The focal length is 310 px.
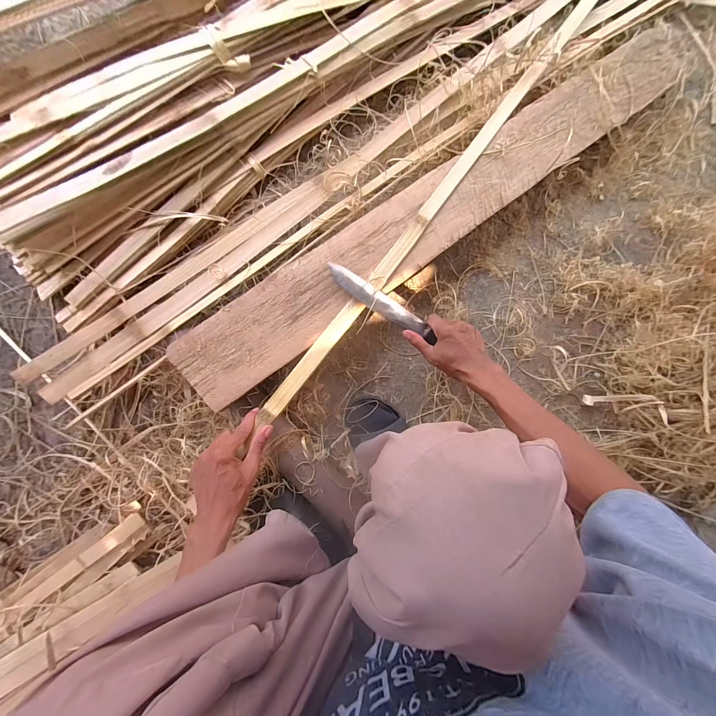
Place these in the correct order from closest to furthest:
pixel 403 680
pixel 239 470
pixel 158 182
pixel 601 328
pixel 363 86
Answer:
pixel 403 680
pixel 239 470
pixel 158 182
pixel 363 86
pixel 601 328

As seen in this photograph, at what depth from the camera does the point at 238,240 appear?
1.726ft

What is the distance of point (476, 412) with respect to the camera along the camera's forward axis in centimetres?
60.5

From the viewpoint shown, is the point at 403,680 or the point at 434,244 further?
the point at 434,244

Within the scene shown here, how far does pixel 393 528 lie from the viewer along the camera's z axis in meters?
0.156

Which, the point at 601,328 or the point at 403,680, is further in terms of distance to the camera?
the point at 601,328

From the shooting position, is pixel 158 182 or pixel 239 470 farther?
pixel 158 182

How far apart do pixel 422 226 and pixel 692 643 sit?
20.34 inches

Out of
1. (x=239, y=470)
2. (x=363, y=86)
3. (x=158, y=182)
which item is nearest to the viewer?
(x=239, y=470)

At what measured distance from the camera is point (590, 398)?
2.008 ft

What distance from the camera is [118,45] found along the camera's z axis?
51.7 centimetres

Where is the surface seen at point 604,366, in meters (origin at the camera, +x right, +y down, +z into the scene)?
(0.491, 0.017, 0.609)

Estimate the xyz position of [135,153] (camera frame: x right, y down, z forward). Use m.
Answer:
(-0.346, -0.319, 0.477)

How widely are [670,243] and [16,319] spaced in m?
1.237

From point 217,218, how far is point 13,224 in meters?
0.275

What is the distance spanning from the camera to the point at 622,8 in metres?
0.628

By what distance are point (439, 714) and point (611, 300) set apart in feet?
2.337

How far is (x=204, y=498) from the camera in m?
0.397

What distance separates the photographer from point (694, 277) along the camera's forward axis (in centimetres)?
59.5

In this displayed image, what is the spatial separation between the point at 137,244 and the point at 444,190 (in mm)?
535

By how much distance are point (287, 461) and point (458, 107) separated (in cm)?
70.8

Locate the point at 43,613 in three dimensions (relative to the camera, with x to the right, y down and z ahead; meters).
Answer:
(-0.471, 0.383, 0.458)

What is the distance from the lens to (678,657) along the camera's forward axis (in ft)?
0.560
